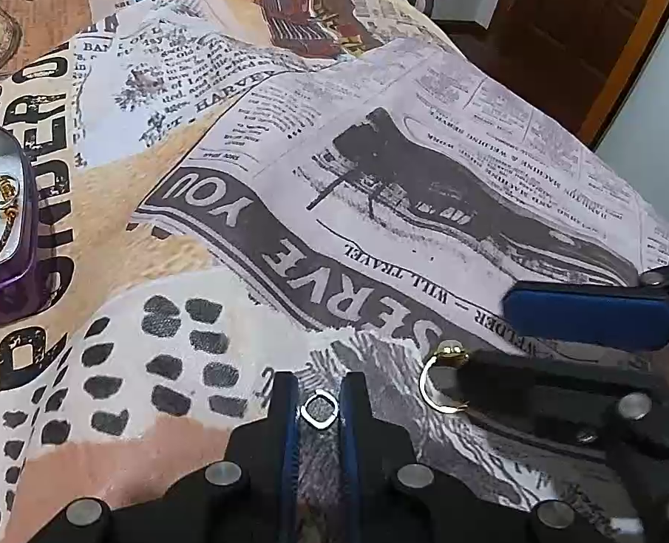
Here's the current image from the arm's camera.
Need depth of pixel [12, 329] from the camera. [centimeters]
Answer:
15.2 cm, roughly.
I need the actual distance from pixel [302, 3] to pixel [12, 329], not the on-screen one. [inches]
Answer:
Roughly 18.1 in.
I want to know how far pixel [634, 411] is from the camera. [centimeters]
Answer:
It's roughly 7.8 cm from the lens.
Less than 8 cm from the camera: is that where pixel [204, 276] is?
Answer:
No
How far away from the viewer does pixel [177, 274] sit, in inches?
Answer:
Depth: 5.4 in.
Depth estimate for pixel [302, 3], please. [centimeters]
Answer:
45.6 cm, roughly.
